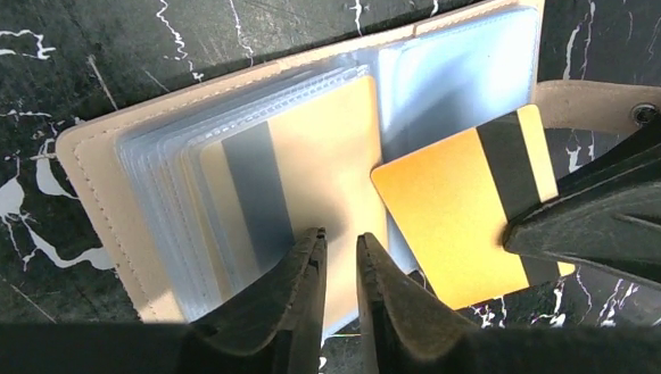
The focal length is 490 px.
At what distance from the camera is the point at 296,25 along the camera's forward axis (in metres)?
0.133

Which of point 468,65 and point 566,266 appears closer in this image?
point 468,65

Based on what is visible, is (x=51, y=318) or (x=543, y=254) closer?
(x=51, y=318)

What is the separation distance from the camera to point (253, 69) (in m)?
0.131

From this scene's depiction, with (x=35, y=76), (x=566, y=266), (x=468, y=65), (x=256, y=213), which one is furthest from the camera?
(x=566, y=266)

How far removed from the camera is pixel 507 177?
6.21 inches

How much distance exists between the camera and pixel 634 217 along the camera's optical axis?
0.522ft

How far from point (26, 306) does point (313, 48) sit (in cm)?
10.5

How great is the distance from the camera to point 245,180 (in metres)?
0.130

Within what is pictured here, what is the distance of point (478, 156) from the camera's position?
0.151 m

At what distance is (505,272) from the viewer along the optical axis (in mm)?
181

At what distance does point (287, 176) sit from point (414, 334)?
0.241 feet

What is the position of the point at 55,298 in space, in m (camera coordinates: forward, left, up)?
(0.136, 0.075, -0.030)

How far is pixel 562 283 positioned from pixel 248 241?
0.769ft

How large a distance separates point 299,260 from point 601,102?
14.0 centimetres

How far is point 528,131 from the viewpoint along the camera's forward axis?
147 millimetres

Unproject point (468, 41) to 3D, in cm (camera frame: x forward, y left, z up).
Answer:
(15.5, -4.4, 4.7)

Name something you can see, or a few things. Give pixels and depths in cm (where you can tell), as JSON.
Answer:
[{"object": "tan card", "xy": [322, 165], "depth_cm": 14.1}, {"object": "clear plastic sleeves", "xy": [454, 63]}, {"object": "gold card", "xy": [454, 215], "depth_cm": 16.4}]
